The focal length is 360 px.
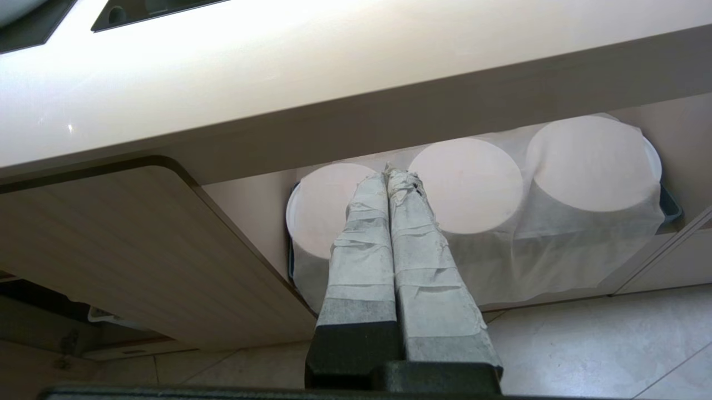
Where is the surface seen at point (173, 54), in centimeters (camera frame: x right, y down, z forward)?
(-24.4, -19.4, 46.3)

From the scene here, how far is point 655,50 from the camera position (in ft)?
1.110

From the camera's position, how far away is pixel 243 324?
0.922 meters

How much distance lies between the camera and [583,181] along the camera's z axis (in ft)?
2.389

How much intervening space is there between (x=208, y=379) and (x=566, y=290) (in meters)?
1.067

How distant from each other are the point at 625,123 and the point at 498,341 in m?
0.655

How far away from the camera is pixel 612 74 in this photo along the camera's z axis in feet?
1.182

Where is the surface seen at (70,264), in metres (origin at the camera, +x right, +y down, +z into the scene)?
(-0.483, 0.105, 0.586)

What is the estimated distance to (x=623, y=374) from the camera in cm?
92.5

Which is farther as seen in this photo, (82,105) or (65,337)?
(65,337)

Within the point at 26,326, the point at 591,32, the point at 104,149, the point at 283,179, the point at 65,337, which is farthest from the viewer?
the point at 65,337

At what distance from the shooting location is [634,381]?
2.982 ft

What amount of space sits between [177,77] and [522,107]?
405mm

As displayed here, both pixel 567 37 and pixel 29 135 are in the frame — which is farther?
pixel 29 135

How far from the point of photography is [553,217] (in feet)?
2.329

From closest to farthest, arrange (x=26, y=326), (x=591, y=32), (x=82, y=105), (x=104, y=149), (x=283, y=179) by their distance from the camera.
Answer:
(x=591, y=32) → (x=104, y=149) → (x=82, y=105) → (x=283, y=179) → (x=26, y=326)

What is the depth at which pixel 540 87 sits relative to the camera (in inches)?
14.37

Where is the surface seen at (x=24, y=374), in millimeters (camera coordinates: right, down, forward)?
(-916, 471, 960)

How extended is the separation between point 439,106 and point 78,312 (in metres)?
1.275

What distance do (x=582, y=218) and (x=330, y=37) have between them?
600 mm

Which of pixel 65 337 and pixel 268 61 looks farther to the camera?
pixel 65 337

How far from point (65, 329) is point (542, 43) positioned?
1.415m

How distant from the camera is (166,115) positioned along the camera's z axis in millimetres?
390
